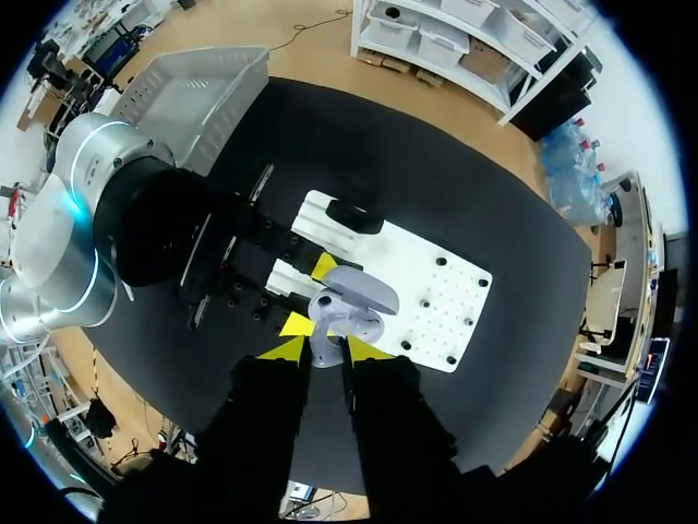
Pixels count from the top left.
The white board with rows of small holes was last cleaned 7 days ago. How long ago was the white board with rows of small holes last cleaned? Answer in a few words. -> 7 days ago
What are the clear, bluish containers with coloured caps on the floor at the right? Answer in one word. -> Bottles
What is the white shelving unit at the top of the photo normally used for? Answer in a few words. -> Storing things
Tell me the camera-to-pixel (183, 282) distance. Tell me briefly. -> Its depth is about 0.14 metres.
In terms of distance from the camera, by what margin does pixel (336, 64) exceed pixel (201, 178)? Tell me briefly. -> Estimated 0.85 metres.
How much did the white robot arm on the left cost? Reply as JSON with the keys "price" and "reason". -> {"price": null, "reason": "The photo doesn't show what the robot arm cost."}
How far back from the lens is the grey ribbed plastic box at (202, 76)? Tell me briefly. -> The camera is 0.32 metres from the grey ribbed plastic box at (202, 76).
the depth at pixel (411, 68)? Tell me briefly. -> Close to 1.15 metres.
